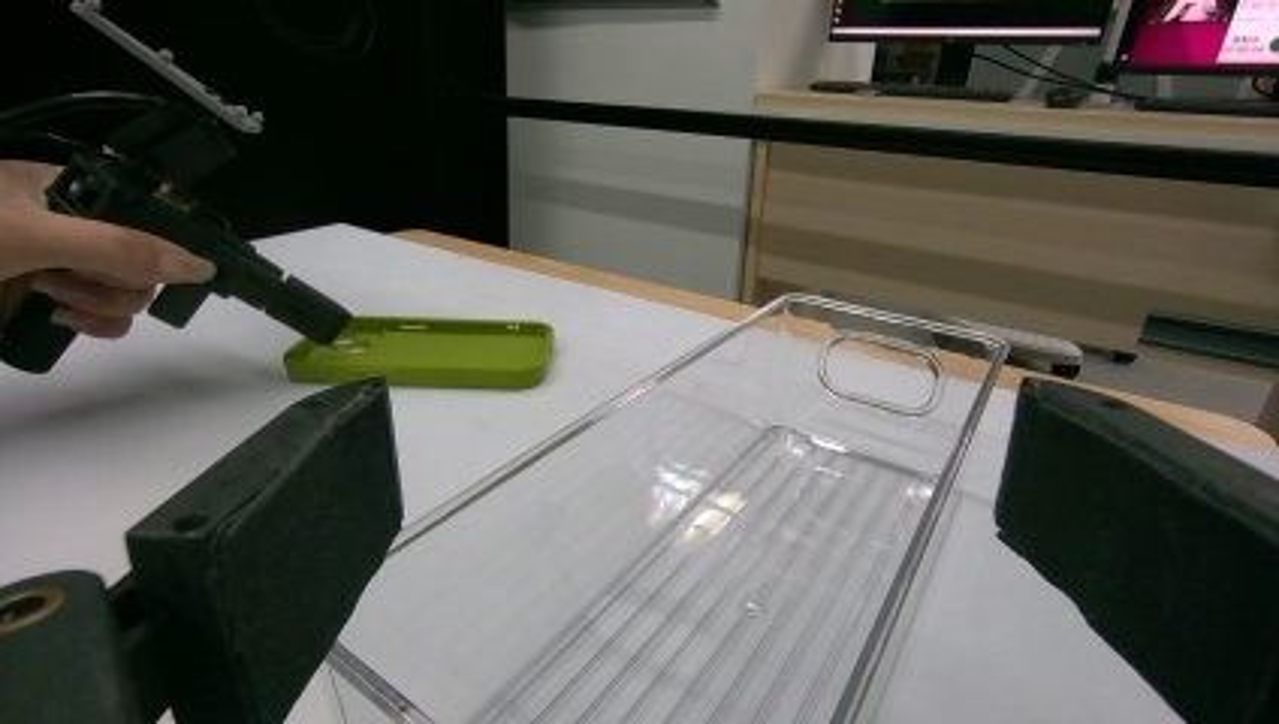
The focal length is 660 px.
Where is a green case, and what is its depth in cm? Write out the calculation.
Location: (429, 354)
Endpoints: (291, 349), (547, 355)
Size in the image = sqrt((547 - 291)**2 + (355 - 349)**2) = 256 px
Actual size ~ 15.1 cm
Distance from the camera = focal length * actual size / size in the image = 660 * 15.1 / 256 = 38.9 cm
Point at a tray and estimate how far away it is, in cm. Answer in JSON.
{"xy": [659, 580], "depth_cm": 23.4}
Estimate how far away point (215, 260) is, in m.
0.323
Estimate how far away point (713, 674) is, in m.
0.198
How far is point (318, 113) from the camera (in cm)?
143.1
